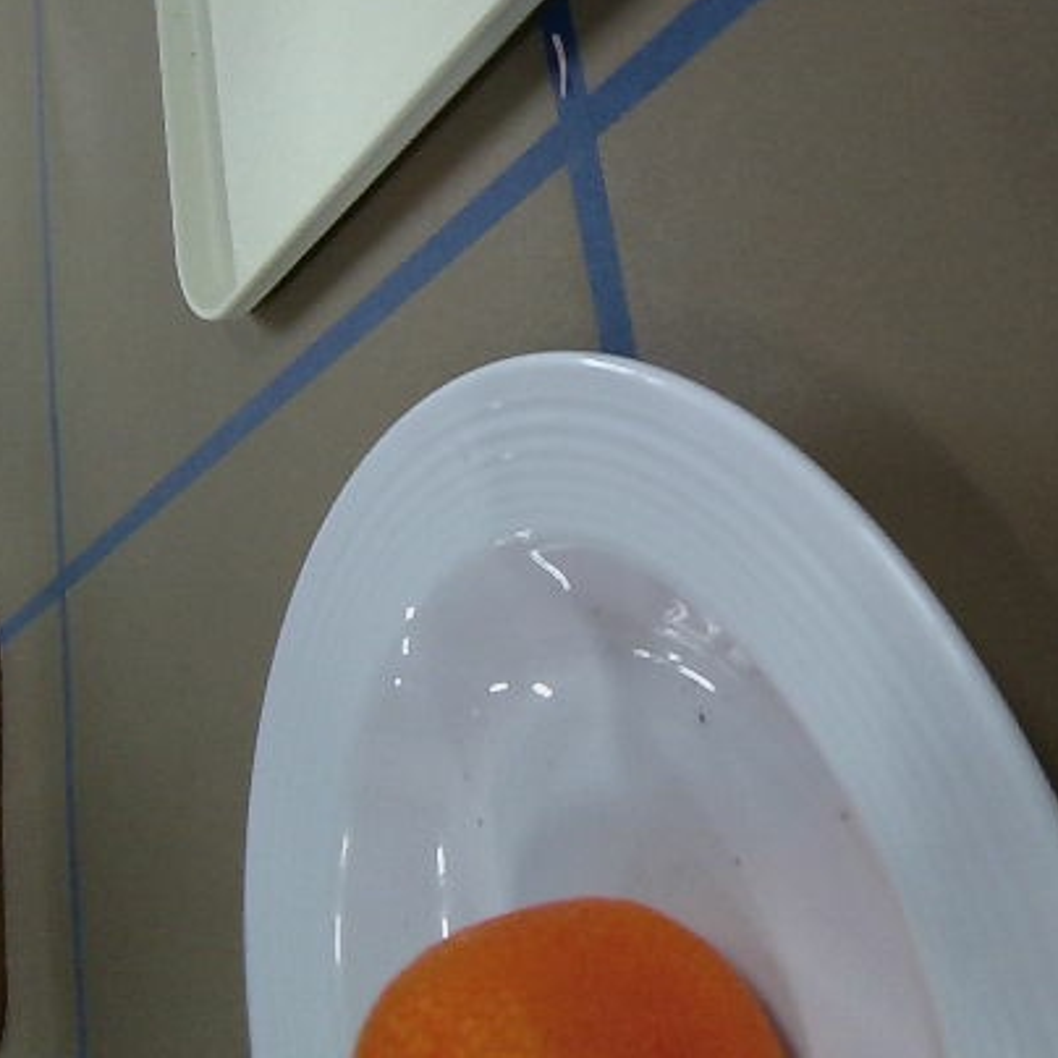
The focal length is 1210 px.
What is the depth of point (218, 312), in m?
0.37
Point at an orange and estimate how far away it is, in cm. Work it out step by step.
Pixel: (590, 978)
Edges: (396, 978), (739, 978)
Span in the image = 739 − 396 = 343 px
Actual span ≈ 5.5 cm
Distance from the camera = focal length × actual span / span in the image = 1210 × 5.5 / 343 = 19.4 cm
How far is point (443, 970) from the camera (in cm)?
19.1
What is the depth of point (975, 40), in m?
0.18
